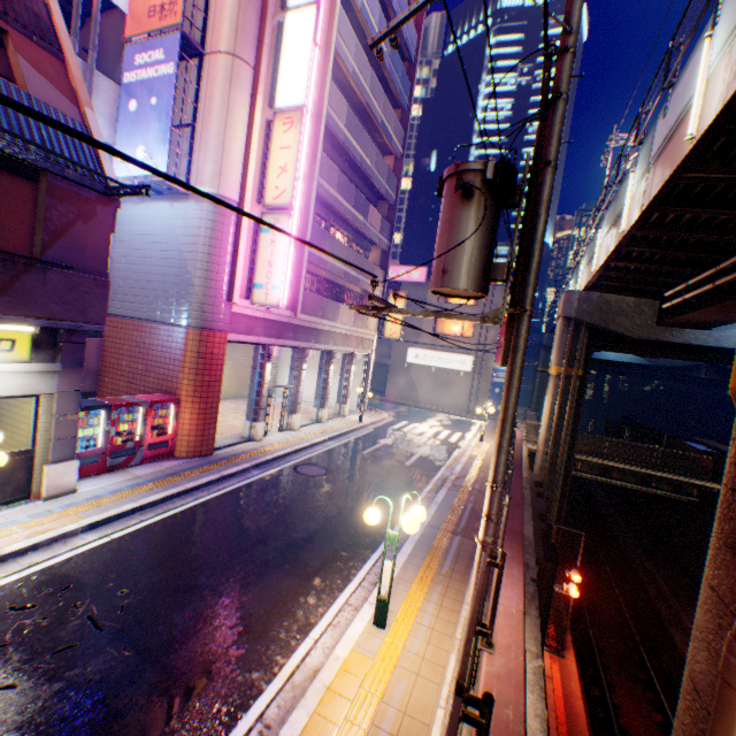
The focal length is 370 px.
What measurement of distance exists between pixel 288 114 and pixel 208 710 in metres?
15.8

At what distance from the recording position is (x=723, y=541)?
9.28 ft

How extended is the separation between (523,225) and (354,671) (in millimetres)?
6705

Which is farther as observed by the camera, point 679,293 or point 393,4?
point 393,4

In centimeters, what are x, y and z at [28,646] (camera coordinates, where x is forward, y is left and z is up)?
(527, 487, -399)

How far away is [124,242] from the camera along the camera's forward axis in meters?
13.8

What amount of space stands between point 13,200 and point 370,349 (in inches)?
786

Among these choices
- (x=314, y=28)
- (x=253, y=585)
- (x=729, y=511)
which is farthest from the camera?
(x=314, y=28)

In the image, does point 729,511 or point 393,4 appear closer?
point 729,511

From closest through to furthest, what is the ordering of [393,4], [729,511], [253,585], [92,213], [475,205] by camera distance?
[729,511], [475,205], [253,585], [92,213], [393,4]

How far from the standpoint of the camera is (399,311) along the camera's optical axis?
5.35 meters

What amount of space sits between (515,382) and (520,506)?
6.74 m

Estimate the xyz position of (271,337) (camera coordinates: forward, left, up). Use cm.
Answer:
(1573, 410, 130)

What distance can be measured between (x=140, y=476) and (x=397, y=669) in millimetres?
8997

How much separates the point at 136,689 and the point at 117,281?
43.9ft

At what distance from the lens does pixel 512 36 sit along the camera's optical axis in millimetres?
58219

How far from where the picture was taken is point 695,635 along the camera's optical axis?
3.02m

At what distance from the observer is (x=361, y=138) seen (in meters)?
19.8

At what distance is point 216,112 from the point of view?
39.8 feet

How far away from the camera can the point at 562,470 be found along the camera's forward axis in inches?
808

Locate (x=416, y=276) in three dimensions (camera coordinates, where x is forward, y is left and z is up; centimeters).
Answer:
(3522, -468, 875)

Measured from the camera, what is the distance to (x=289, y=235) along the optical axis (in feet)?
10.6

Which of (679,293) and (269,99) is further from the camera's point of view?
(679,293)
